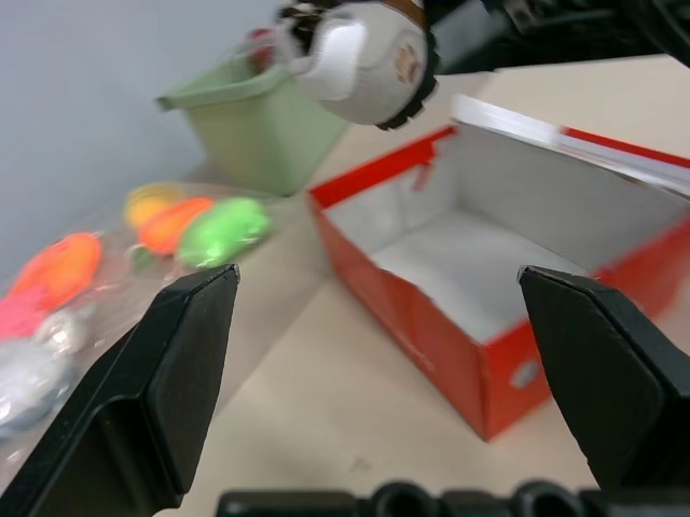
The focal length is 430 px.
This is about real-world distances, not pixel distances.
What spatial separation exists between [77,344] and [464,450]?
0.31m

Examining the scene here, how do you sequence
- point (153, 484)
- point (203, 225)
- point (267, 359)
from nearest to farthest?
point (153, 484) < point (267, 359) < point (203, 225)

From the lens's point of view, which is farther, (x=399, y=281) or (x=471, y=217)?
(x=471, y=217)

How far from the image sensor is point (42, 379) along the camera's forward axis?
0.31 m

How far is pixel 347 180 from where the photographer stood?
336mm

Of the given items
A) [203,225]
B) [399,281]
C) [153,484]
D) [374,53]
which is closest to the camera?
[153,484]

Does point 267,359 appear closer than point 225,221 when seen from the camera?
Yes

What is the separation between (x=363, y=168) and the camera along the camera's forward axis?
338mm

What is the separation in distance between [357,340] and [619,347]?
0.790 ft

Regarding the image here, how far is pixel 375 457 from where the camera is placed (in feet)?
0.76

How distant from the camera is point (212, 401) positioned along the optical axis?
0.269ft

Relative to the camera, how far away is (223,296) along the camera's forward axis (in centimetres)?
9.2

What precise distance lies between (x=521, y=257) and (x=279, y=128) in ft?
0.93

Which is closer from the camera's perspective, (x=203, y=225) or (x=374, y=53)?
(x=374, y=53)

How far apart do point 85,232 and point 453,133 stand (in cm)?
42.4

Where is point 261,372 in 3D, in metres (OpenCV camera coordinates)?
(-0.057, 0.081, 0.302)

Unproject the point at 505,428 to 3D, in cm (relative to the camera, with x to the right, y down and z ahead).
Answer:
(8.8, 9.1, 22.3)

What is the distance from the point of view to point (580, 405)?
77 mm

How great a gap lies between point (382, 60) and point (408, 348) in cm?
17.1

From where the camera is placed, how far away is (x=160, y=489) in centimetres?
6.6

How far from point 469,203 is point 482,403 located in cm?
21.2

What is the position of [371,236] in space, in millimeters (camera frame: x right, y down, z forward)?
(26, -19, 365)

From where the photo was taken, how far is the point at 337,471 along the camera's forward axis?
229 mm
